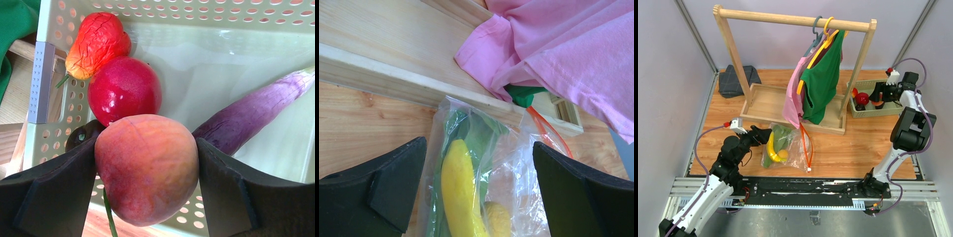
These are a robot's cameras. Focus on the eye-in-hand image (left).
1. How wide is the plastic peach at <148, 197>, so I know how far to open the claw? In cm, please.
Approx. 6.2 centimeters.
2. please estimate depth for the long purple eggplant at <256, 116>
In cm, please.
Approx. 17.9 centimeters.
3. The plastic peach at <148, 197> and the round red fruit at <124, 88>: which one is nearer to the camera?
The plastic peach.
